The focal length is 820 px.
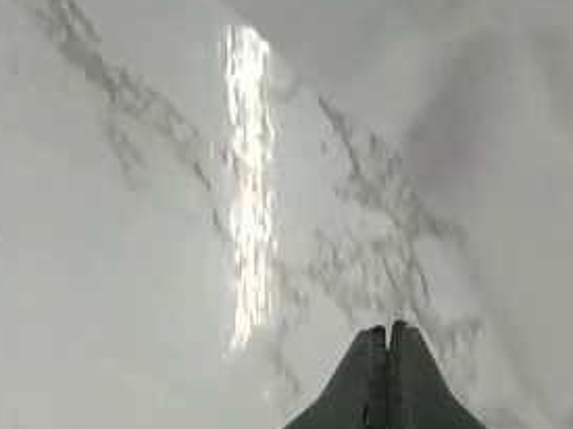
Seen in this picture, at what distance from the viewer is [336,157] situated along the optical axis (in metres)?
0.201

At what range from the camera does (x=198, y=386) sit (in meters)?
0.229

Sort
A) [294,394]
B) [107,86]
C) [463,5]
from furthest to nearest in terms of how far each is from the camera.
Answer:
[294,394], [107,86], [463,5]

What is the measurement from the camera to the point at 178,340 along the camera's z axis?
8.84 inches

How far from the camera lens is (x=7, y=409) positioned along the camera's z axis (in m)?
0.241

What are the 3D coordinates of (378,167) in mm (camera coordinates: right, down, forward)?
(23, -11, 200)

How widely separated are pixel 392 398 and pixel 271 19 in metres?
0.112

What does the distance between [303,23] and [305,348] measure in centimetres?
8.5

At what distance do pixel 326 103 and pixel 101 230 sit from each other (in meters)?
0.068

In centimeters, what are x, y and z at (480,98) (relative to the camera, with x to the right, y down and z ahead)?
(4.6, -2.7, 19.0)

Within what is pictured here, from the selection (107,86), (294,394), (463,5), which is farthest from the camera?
(294,394)

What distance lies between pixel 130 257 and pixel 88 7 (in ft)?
0.206

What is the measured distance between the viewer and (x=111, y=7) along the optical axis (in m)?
0.198

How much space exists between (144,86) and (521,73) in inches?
3.52

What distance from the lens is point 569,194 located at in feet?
0.635

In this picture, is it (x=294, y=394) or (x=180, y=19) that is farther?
(x=294, y=394)

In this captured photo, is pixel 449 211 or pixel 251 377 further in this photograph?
pixel 251 377

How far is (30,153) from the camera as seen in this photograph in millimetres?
214

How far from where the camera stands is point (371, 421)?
0.098 metres

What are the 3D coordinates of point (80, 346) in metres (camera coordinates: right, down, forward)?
(-0.055, 0.036, 0.230)

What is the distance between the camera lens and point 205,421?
232 millimetres

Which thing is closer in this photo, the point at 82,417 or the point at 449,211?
the point at 449,211

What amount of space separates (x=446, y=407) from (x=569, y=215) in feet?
0.355
